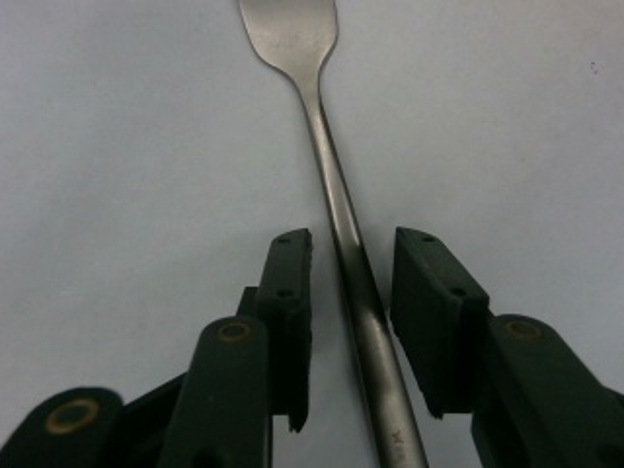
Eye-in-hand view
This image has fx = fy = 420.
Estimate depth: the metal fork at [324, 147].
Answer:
0.107 m
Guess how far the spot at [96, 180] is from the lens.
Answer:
0.105 m
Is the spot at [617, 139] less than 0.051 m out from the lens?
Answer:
no
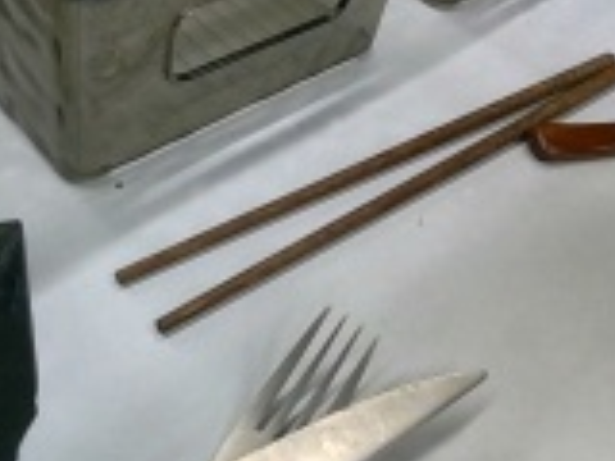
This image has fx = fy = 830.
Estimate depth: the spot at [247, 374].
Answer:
0.245 m
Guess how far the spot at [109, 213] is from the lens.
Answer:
0.271 m
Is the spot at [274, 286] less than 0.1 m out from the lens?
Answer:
no
